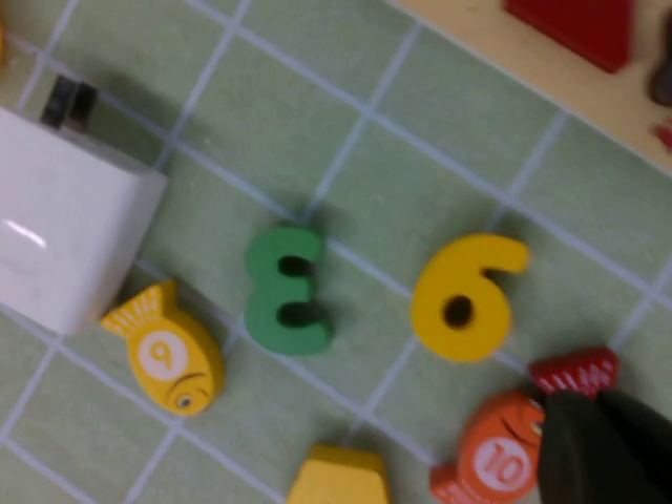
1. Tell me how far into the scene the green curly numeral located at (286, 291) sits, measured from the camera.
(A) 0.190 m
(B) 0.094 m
A
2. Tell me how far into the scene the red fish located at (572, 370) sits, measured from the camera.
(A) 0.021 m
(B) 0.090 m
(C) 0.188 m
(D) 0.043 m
C
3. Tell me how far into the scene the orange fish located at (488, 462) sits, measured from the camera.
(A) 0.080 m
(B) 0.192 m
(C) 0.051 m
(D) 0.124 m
B
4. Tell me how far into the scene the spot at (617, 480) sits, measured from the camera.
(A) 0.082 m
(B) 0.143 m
A
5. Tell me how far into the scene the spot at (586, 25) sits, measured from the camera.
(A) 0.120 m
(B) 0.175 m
B
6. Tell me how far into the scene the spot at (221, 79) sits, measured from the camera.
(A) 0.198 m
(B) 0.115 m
A
